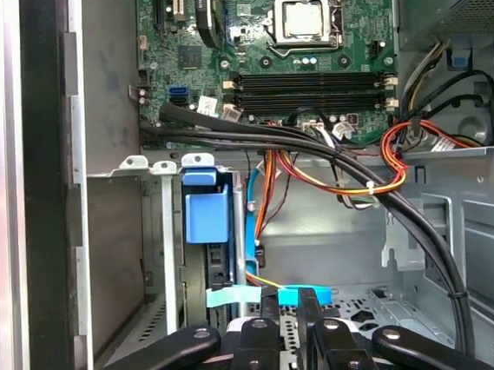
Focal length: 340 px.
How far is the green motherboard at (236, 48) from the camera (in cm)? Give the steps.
Physical size ≈ 24.3 cm
Edges: (138, 48), (393, 48)
Apparent size = 393 − 138 = 255 px
Distance from the camera = focal length × physical size / apparent size = 340 × 24.3 / 255 = 32.4 cm
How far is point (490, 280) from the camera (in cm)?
20.4
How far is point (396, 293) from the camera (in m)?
0.34
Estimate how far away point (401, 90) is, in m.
0.34
